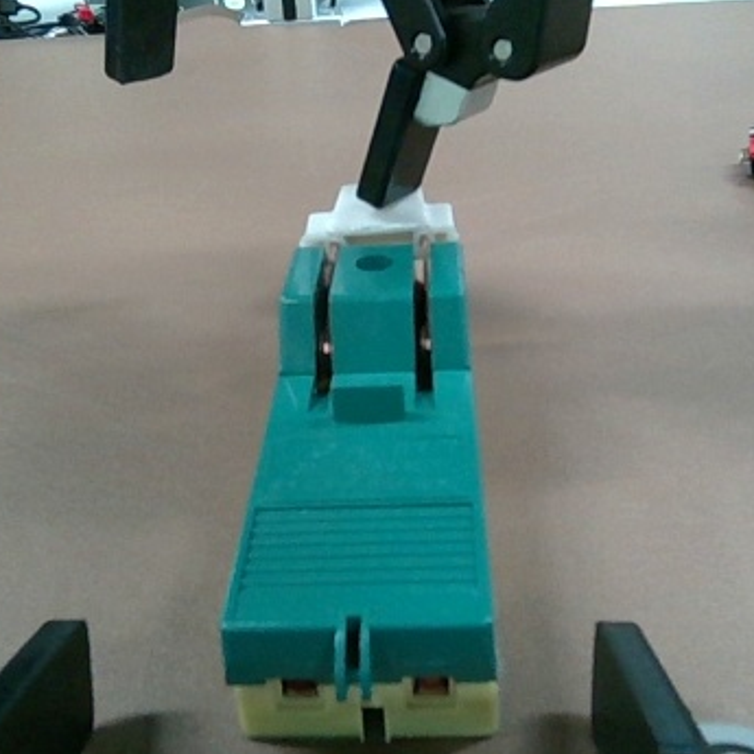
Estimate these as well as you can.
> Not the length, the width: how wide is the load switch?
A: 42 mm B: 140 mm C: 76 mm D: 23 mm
A: 42 mm
